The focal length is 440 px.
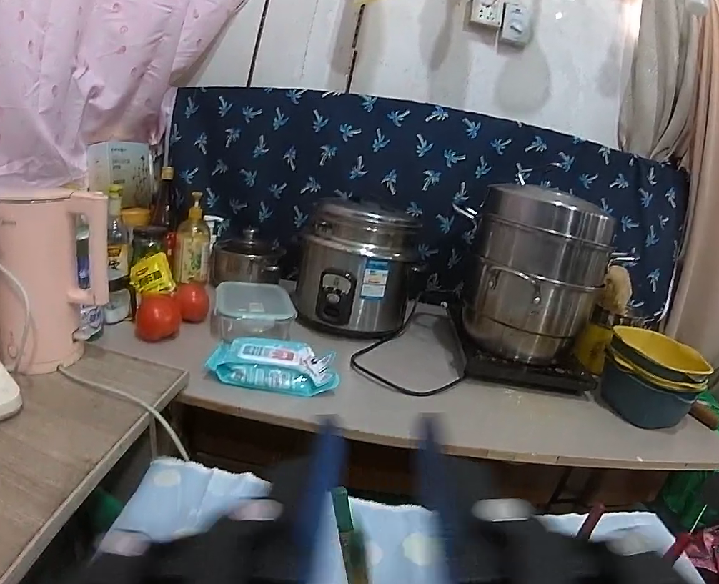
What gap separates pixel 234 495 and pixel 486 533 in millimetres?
429

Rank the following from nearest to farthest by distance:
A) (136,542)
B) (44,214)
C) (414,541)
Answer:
1. (136,542)
2. (414,541)
3. (44,214)

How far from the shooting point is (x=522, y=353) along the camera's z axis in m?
0.788

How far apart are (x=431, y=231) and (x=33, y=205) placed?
893 mm

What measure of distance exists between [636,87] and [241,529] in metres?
1.403

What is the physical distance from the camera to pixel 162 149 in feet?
3.610

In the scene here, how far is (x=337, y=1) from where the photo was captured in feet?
3.453

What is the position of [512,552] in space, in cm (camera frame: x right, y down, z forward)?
(2.6, 4.4, 6.2)

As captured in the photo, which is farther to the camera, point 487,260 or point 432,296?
point 432,296

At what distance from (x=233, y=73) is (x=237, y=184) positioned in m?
0.341

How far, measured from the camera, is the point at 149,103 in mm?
941

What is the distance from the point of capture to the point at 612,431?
0.665 metres

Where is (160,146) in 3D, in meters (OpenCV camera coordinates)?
(-0.556, -0.407, 1.093)

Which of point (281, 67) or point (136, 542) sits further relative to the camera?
point (281, 67)

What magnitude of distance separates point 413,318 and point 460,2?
90.5 centimetres

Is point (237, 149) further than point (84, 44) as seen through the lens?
Yes

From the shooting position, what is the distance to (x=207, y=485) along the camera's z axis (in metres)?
0.432

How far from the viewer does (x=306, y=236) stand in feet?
2.892

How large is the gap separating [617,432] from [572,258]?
1.079 ft

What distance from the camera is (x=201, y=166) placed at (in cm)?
111.3

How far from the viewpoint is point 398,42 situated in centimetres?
107.6

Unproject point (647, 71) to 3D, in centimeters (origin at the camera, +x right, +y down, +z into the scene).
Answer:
(81.8, -65.2, 95.2)

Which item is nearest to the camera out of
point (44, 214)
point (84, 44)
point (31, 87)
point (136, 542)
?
point (136, 542)
